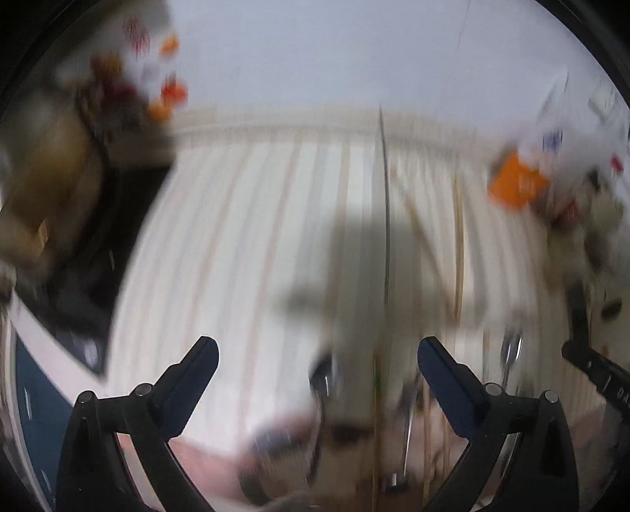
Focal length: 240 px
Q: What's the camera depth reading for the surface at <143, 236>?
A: 30.5 cm
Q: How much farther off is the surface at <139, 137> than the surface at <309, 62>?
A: 12.5 cm
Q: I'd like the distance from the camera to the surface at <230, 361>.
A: 24.2 cm
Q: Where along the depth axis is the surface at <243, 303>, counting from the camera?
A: 26.7 cm
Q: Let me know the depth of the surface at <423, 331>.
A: 24.9 cm
